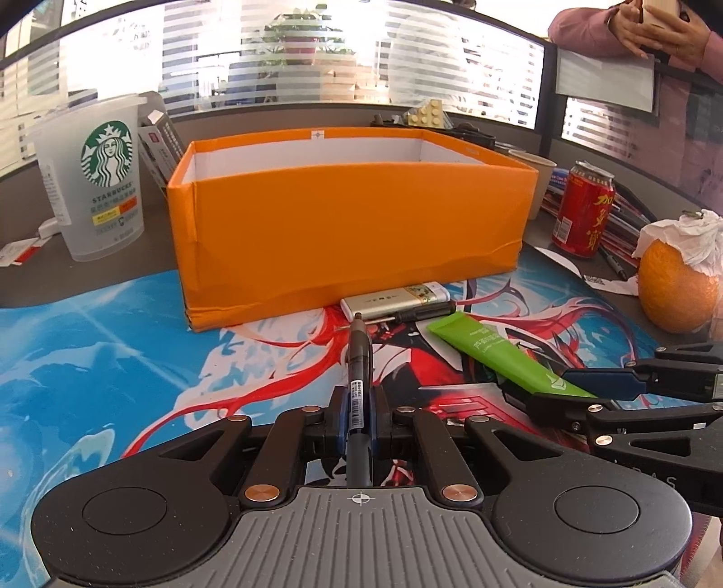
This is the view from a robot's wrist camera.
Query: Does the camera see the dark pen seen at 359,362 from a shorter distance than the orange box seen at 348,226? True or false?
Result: true
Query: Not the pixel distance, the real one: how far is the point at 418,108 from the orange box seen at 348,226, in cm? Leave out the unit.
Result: 42.5
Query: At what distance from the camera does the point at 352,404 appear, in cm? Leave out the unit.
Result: 12.5
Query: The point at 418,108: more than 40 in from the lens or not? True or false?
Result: false
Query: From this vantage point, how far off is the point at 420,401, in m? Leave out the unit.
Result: 0.185
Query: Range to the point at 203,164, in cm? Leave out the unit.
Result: 31.2
